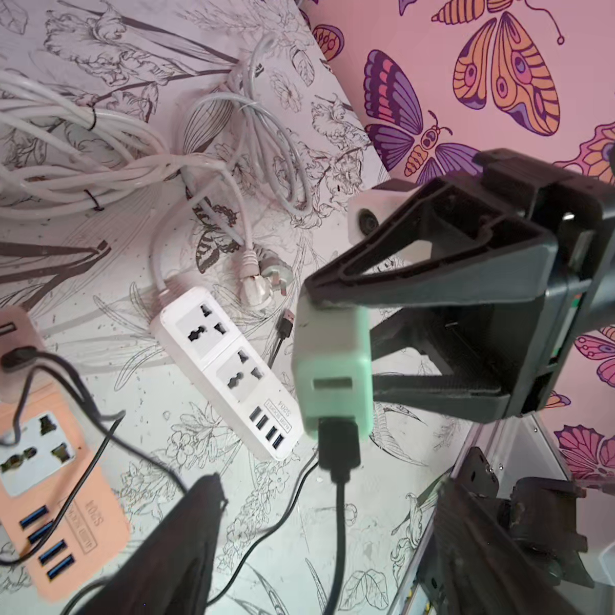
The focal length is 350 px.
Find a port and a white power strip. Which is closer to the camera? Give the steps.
Port: at (38, 513), depth ≈ 20.1 cm
White power strip: at (195, 331), depth ≈ 28.7 cm
Comparison: 20.1 < 28.7
Answer: port
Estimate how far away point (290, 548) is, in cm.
31.4
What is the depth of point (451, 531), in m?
0.09
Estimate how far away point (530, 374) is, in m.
0.14
